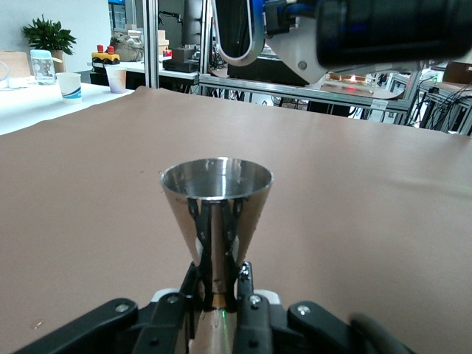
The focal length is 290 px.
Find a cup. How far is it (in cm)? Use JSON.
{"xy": [69, 80], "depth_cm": 87.0}
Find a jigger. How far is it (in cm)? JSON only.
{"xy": [212, 191], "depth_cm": 13.3}
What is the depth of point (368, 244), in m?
0.382
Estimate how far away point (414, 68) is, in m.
0.122
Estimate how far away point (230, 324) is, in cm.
13.5
